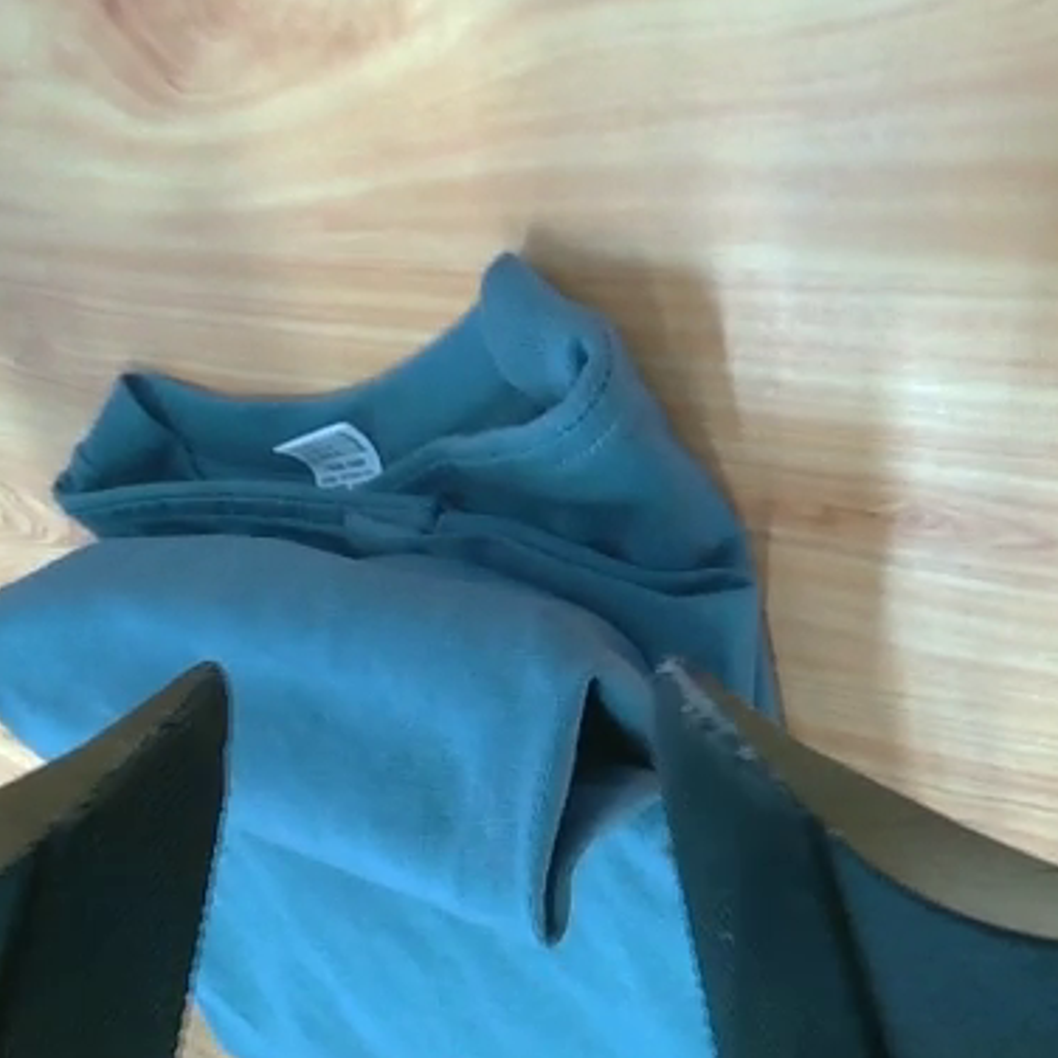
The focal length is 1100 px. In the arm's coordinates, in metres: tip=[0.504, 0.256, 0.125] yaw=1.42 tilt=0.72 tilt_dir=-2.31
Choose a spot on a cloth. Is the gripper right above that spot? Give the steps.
Cloth: at (437, 592)
Going straight down, the gripper lands at: (742, 445)
Gap right in the picture ≈ -0.037 m
Gap up in the picture ≈ -0.022 m
Picture right, in the arm's axes = (cos(yaw), sin(yaw)) = (cos(1.42), sin(1.42)) = (0.150, 0.989)
Picture up, in the arm's axes = (-sin(yaw), cos(yaw)) = (-0.989, 0.150)
Move = gap right × picture right + gap up × picture up = -0.037 × (0.150, 0.989) + (-0.022) × (-0.989, 0.150) = (0.016, -0.040) m
New position = tip + move = (0.504, 0.256) + (0.016, -0.040) = (0.520, 0.216) m
Distance to move = √(0.016² + (-0.040)²) = 0.043 m
Lined up (within 0.02 m)? 0.043 ≥ 0.02, so no
